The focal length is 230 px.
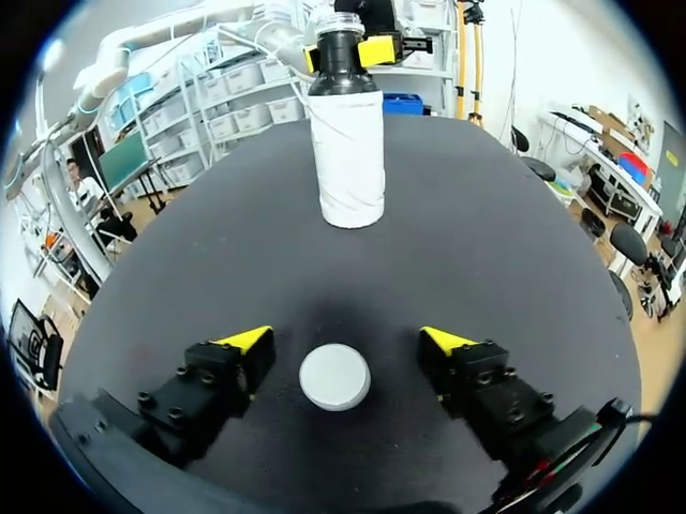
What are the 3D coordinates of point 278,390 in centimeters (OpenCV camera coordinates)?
(-4.3, 8.5, 11.5)

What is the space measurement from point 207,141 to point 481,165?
8.832 feet

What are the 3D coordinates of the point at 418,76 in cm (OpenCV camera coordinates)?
(62.1, -154.8, 146.6)

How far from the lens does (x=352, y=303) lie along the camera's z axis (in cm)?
15.8

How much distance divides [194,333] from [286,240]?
0.407ft

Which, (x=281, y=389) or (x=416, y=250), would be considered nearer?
(x=281, y=389)

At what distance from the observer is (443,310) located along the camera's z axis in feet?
0.472

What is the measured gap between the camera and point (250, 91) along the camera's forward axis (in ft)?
4.799

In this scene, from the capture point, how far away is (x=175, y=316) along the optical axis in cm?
15.6

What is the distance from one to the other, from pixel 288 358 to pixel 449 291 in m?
0.122

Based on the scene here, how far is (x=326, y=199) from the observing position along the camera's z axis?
211 mm

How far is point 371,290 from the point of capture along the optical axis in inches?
6.48

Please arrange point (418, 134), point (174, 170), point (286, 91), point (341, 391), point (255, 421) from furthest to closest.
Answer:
point (174, 170)
point (286, 91)
point (418, 134)
point (255, 421)
point (341, 391)

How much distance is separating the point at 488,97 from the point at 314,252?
2.458 metres

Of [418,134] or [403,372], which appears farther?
[418,134]

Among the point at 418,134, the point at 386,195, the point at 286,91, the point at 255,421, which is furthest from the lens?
the point at 286,91

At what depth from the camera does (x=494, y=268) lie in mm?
163

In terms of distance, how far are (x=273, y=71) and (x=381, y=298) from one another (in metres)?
2.033

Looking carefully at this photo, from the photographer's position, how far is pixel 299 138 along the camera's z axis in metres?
0.481

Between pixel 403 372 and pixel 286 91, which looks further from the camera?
pixel 286 91

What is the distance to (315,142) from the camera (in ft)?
0.584

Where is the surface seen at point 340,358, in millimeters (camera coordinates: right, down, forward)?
(-3, 45, 88)

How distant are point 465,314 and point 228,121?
7.677 ft
